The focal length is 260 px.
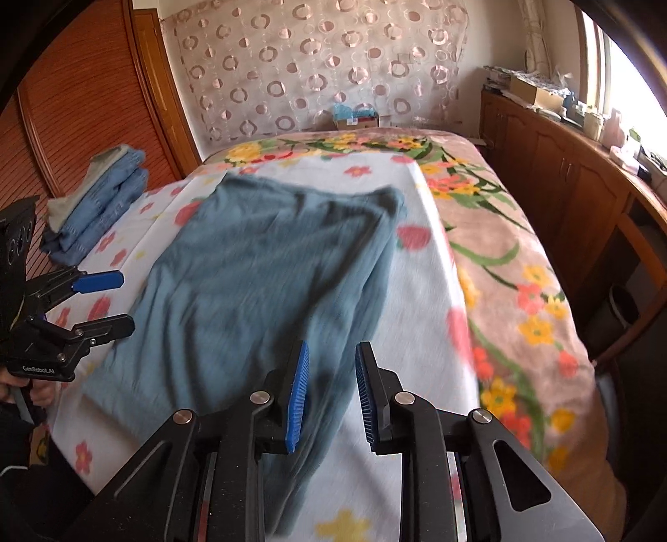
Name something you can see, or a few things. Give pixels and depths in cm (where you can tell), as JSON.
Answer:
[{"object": "wooden wardrobe door", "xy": [84, 104]}, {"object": "small box", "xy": [357, 116], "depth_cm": 158.9}, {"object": "dark bin", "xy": [621, 304]}]

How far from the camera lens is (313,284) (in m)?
0.17

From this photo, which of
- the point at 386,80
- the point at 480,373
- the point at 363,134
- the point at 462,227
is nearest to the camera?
the point at 480,373

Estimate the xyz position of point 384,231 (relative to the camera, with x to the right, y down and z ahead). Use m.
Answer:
(0.040, -0.042, 0.189)

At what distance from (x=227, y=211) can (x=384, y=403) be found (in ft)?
0.75

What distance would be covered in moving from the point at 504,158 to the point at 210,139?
2401mm

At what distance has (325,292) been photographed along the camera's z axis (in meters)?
0.16

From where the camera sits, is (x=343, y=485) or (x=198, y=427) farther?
(x=343, y=485)

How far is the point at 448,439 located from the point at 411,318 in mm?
100

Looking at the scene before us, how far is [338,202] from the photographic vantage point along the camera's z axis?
21.8cm

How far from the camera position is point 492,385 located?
35.4 centimetres

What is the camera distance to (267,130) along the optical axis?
1857 millimetres

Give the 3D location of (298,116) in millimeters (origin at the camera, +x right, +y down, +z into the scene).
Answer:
(-267, -1390, 1758)

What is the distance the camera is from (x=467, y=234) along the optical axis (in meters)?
0.59

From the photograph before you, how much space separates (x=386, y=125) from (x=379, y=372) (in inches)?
84.98

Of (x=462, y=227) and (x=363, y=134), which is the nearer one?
(x=462, y=227)

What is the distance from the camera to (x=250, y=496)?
0.04 meters

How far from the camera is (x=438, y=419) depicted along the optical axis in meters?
0.07
